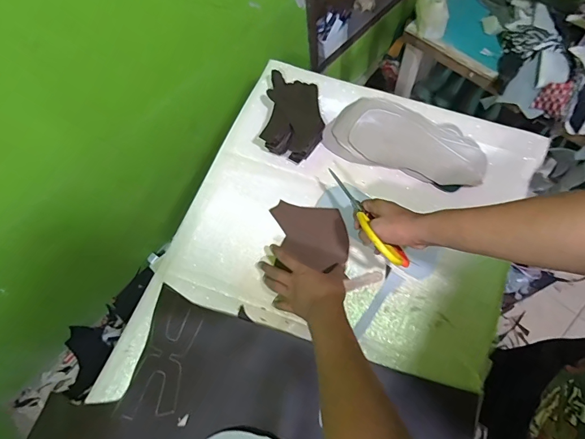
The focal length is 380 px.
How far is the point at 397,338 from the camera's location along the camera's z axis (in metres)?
0.641

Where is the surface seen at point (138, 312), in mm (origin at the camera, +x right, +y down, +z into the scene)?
(-275, 167, 708)

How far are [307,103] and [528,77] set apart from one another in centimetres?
54.5

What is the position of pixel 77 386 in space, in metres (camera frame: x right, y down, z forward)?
(-0.691, 0.540, 1.289)

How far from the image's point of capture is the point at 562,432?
0.324 m

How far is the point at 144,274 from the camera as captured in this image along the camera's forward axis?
4.505ft

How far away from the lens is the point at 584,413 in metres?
0.311

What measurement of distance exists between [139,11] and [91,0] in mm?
92

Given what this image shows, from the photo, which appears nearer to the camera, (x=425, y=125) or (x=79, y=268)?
(x=425, y=125)

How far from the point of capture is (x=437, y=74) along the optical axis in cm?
127.9

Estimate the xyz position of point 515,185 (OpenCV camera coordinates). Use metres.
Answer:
(0.429, -0.064, 0.703)

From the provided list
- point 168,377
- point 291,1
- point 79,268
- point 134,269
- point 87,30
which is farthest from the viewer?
point 134,269

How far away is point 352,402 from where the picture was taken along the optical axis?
15.23 inches

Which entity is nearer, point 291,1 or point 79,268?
point 291,1

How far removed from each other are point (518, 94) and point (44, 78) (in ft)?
3.579

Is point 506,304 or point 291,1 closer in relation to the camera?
point 291,1

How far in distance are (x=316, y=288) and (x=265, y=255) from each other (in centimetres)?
16.6

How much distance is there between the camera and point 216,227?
0.741 meters

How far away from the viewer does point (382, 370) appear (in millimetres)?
618

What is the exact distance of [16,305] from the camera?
113.2 centimetres

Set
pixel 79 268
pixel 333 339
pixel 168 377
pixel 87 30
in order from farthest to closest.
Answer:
1. pixel 79 268
2. pixel 87 30
3. pixel 168 377
4. pixel 333 339

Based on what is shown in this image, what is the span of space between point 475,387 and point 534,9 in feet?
2.899

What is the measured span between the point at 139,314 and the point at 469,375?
574mm
